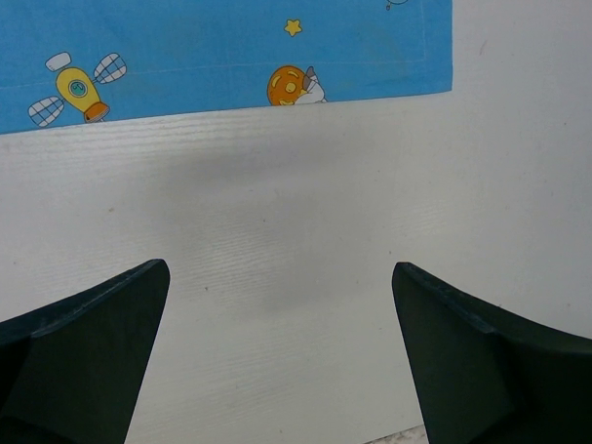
For this image, determine the depth of the blue cartoon mat @ 220,33. Write numbers in words.
Answer:
twenty-seven centimetres
Using depth, how far is the blue cartoon mat @ 220,33 from the spot at 207,185? Write numbers in words.
Answer:
eleven centimetres
What is the depth value of the spot at 368,108? Write numbers in words.
Answer:
thirty-one centimetres
From where this photo was taken, how far away is the spot at 409,58? Write numbers in words.
Answer:
thirty-one centimetres
